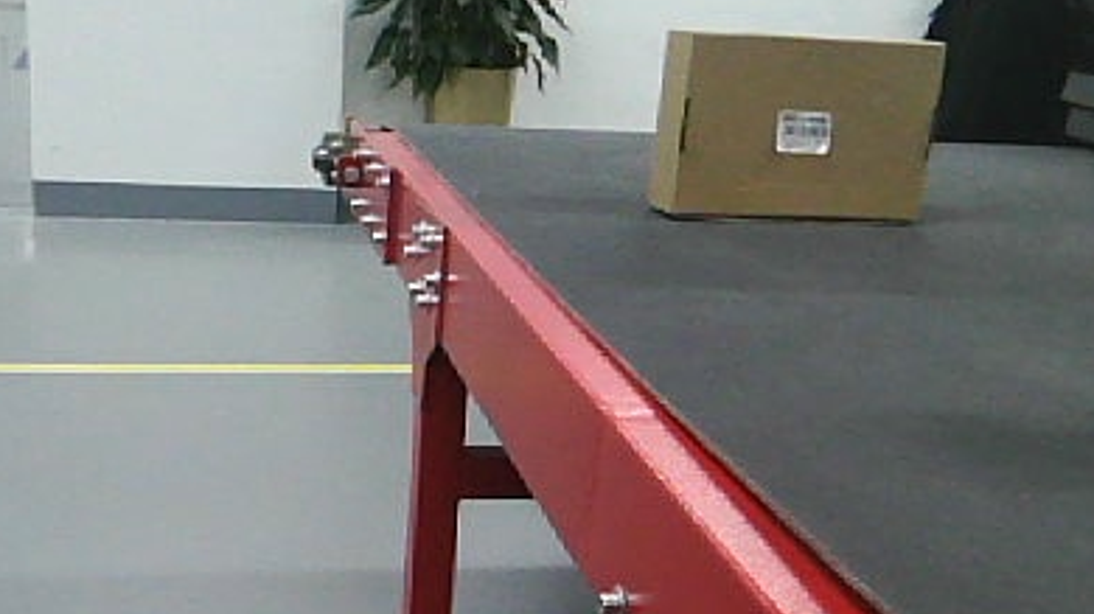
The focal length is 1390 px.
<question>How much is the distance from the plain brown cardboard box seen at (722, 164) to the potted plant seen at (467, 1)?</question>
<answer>about 327cm</answer>
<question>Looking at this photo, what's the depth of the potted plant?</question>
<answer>about 419cm</answer>
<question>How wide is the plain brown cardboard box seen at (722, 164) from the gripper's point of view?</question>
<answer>about 14cm</answer>
